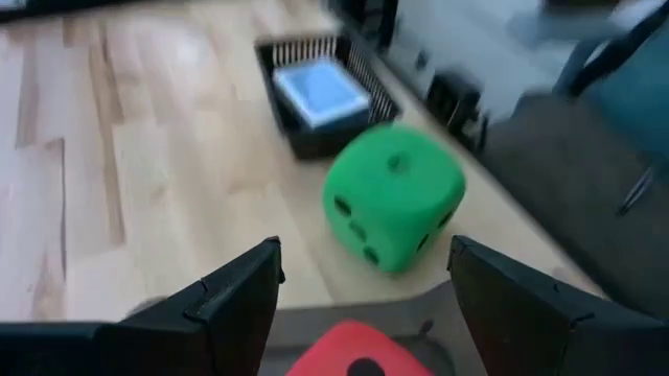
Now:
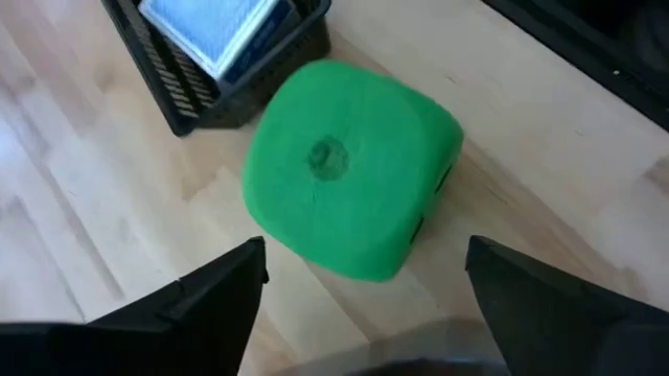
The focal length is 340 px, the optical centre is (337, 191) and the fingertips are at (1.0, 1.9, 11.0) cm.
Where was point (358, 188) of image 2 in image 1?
[412, 182]
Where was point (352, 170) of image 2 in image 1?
[411, 174]
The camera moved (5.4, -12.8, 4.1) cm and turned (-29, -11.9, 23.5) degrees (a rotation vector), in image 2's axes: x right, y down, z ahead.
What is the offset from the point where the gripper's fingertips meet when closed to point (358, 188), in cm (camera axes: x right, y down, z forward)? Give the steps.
In image 1: (412, 182)
Lens distortion: small
Without the rotation = (412, 182) rotated by (29, 11.9, -23.5) degrees = (458, -71)
Shift in y = -71 - 188 = -259 px
Pixels from centre = -71 - 191 = -262 px
Depth = (focal length × move down - pixels from centre × move ahead) / shift = (340 × (-12.8) - (-262) × 4.1) / (-259) = (-4352 - (-1074.2)) / (-259) = -3277.8 / (-259) = 12.7 cm
Right of the camera = (x - centre x) × depth / focal length = (358 - 337) × 12.7 / 340 = 0.8 cm
Down from the camera = (y - centre y) × depth / focal length = (188 - 191) × 12.7 / 340 = -0.1 cm
From the fingertips = (right, down, depth) - fingertips = (0.8, -0.1, 12.7) - (1.0, 1.9, 11.0) = (-0.2, -2.0, 1.7) cm
Between the fingers? no
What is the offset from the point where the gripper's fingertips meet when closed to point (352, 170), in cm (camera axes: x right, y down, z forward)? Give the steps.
In image 1: (411, 174)
Lens distortion: small
Without the rotation = (411, 174) rotated by (29, 11.9, -23.5) degrees = (454, -82)
Shift in y = -82 - 170 = -252 px
Pixels from centre = -82 - 191 = -273 px
Depth = (focal length × move down - pixels from centre × move ahead) / shift = (340 × (-12.8) - (-273) × 4.1) / (-252) = (-4352 - (-1119.3)) / (-252) = -3232.7 / (-252) = 12.8 cm
Right of the camera = (x - centre x) × depth / focal length = (352 - 337) × 12.8 / 340 = 0.6 cm
Down from the camera = (y - centre y) × depth / focal length = (170 - 191) × 12.8 / 340 = -0.8 cm
From the fingertips = (right, down, depth) - fingertips = (0.6, -0.8, 12.8) - (1.0, 1.9, 11.0) = (-0.4, -2.7, 1.8) cm
Between the fingers? no
